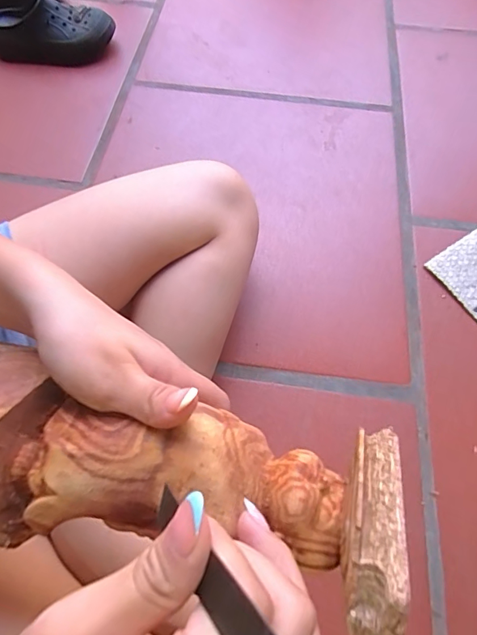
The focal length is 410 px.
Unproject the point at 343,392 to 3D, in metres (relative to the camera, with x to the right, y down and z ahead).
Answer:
(0.131, 0.088, 0.532)

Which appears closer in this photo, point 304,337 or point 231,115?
point 304,337

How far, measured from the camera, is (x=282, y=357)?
0.548 metres

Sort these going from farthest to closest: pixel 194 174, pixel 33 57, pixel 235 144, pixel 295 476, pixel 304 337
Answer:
pixel 33 57
pixel 235 144
pixel 304 337
pixel 194 174
pixel 295 476

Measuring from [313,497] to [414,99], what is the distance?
776 mm

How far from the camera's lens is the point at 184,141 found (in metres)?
0.674

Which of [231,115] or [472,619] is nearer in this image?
[472,619]

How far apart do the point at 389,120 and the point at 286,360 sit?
49.1 cm

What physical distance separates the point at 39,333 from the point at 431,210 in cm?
62.8

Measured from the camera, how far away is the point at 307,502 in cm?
20.0

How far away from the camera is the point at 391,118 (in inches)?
27.71

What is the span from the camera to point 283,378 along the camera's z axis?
53.9cm

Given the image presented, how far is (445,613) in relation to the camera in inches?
18.45

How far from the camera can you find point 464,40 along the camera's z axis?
80.8cm

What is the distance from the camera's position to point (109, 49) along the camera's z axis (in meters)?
0.770

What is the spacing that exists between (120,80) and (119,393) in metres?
0.762

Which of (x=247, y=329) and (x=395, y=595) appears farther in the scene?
(x=247, y=329)

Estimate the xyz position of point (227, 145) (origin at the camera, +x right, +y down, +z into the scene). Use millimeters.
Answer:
(-19, -298, 671)

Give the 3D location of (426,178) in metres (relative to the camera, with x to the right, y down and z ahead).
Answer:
(0.333, -0.247, 0.688)

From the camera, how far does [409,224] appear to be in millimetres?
622

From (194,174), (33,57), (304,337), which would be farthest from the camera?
(33,57)

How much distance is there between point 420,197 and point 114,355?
62.2 cm

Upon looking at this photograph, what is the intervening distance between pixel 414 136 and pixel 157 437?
71.5cm
